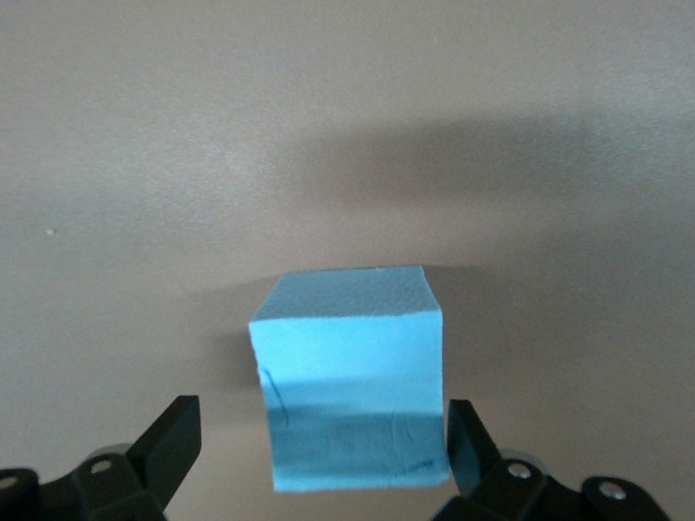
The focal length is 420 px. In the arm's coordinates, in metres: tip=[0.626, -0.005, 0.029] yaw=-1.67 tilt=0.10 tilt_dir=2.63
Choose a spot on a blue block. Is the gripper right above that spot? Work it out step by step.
Blue block: pixel (345, 341)
Going straight down, the gripper lands at: (324, 424)
Offset right in the image ~ 0.011 m
Offset up in the image ~ 0.046 m
Image right, in the arm's axes = (cos(yaw), sin(yaw)) = (cos(-1.67), sin(-1.67)) = (-0.099, -0.995)
Image up, in the arm's axes = (-sin(yaw), cos(yaw)) = (0.995, -0.099)
Move = offset right * image right + offset up * image up = 0.011 * (-0.099, -0.995) + 0.046 * (0.995, -0.099) = (0.045, -0.015) m
Target = tip + move = (0.626, -0.005) + (0.045, -0.015) = (0.671, -0.020) m
Length of the move = sqrt(0.045**2 + (-0.015)**2) = 0.047 m
Lined up (within 0.02 m)? 0.047 >= 0.02, so no
